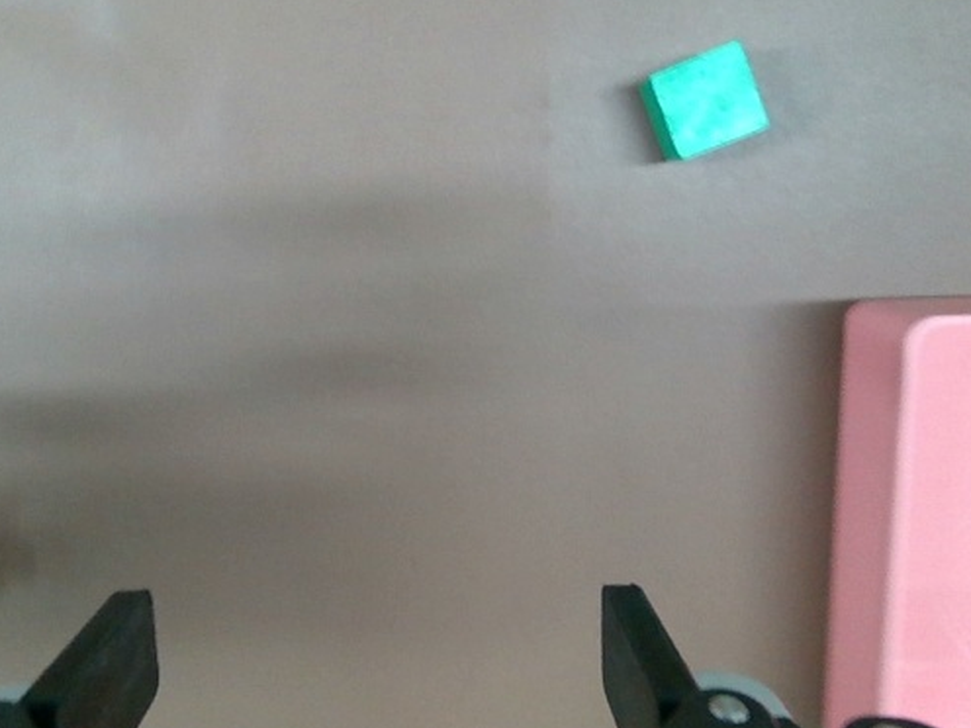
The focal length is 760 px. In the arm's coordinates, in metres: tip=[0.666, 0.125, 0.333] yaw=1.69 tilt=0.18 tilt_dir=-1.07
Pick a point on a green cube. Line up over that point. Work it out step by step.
Green cube: at (705, 104)
Spot straight below the gripper: (496, 320)
Error right in the picture: about 0.113 m
Error up in the picture: about 0.127 m
Picture right, in the arm's axes = (cos(yaw), sin(yaw)) = (cos(1.69), sin(1.69)) = (-0.119, 0.993)
Picture up, in the arm's axes = (-sin(yaw), cos(yaw)) = (-0.993, -0.119)
Move = error right * picture right + error up * picture up = 0.113 * (-0.119, 0.993) + 0.127 * (-0.993, -0.119) = (-0.140, 0.097) m
Goal = tip + move = (0.666, 0.125) + (-0.140, 0.097) = (0.526, 0.222) m
Length of the move = sqrt((-0.140)^2 + 0.097^2) = 0.170 m
Lined up before the move (within 0.02 m)? 0.170 >= 0.02, so no
